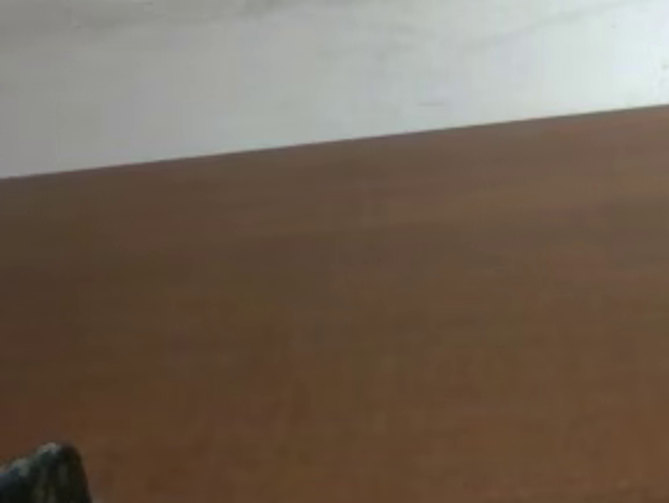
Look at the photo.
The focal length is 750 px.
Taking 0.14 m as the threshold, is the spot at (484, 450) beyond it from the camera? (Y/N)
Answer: Y
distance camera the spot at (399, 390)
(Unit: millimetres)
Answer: 370
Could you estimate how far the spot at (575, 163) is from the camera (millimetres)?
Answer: 525
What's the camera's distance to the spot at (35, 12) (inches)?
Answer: 25.1
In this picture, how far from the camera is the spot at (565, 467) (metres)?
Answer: 0.305
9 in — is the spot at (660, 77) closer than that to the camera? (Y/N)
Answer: N
